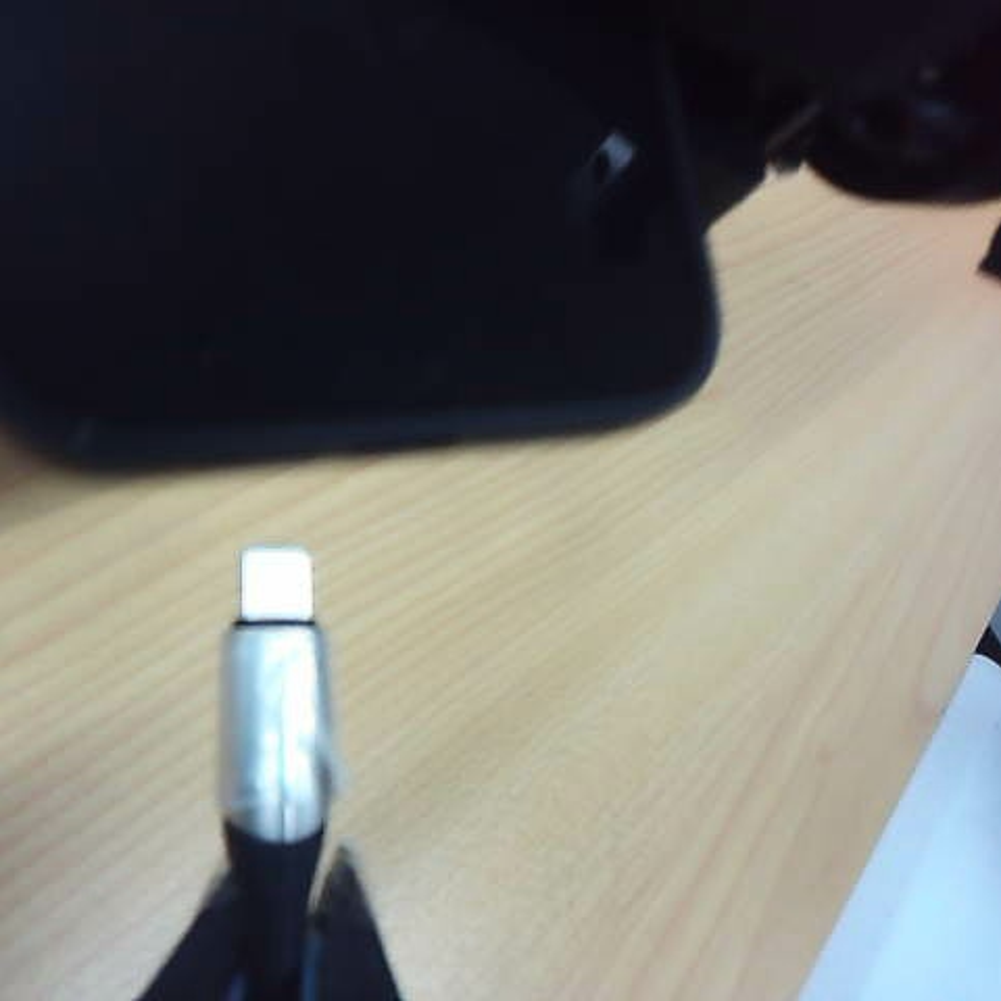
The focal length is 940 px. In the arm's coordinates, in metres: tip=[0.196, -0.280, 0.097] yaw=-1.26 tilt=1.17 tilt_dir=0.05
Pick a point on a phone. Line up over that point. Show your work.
Phone: pixel (326, 232)
Spot straight below the gripper: (76, 967)
Offset right in the image ≈ -0.017 m (measured parallel to the ground, though from here the point appears right of the landing spot)
Offset up in the image ≈ 0.051 m
Image right, in the arm's axes = (cos(yaw), sin(yaw)) = (cos(-1.26), sin(-1.26)) = (0.306, -0.952)
Image up, in the arm's axes = (-sin(yaw), cos(yaw)) = (0.952, 0.306)
Move = offset right * image right + offset up * image up = -0.017 * (0.306, -0.952) + 0.051 * (0.952, 0.306) = (0.043, 0.032) m
Goal = tip + move = (0.196, -0.280) + (0.043, 0.032) = (0.239, -0.248) m
Distance to move = sqrt(0.043^2 + 0.032^2) = 0.054 m
Lined up before the move (within 0.02 m)? 0.054 >= 0.02, so no
